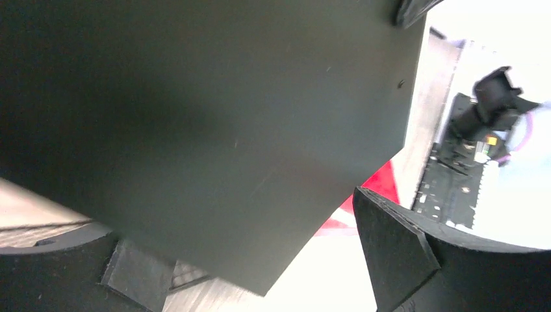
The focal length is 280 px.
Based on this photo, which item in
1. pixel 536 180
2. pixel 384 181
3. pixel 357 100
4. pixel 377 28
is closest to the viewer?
pixel 377 28

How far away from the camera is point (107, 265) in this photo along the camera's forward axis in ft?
0.254

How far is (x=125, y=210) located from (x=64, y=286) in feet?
0.113

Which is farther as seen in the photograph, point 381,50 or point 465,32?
point 465,32

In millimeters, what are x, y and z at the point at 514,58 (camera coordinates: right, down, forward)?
(609, -251, 709)

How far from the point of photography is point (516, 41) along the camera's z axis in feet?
2.234

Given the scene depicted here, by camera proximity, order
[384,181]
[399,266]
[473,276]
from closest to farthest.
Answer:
[473,276], [399,266], [384,181]

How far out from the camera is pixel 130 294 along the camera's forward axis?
0.293ft

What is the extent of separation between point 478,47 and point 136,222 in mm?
898

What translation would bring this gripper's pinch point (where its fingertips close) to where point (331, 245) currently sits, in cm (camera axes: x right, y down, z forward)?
(9.2, 12.1, 29.1)

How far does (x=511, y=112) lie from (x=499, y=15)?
14.23 inches

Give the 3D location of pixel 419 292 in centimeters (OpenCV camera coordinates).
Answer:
(4.3, 4.0, 8.2)

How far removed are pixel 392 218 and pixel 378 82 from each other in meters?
0.152

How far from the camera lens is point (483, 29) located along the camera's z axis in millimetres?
694

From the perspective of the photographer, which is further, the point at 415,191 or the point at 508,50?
the point at 508,50

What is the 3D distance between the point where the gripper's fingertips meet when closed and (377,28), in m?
0.130

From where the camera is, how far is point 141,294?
9.7cm

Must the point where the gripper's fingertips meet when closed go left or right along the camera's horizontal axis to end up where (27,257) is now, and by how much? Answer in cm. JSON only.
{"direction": "left", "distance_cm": 4.4}

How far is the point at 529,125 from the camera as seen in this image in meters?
0.618

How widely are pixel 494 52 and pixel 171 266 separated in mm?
905

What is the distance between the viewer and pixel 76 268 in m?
0.065

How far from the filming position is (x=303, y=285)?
16.10 inches

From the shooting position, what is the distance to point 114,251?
0.264 ft

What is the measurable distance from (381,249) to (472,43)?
0.836m

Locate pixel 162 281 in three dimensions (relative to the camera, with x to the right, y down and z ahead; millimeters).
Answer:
(-47, 51, 115)

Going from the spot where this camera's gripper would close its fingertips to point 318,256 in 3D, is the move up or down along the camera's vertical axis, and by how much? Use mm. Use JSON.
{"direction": "down", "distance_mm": 135}

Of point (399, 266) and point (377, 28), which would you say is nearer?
point (399, 266)
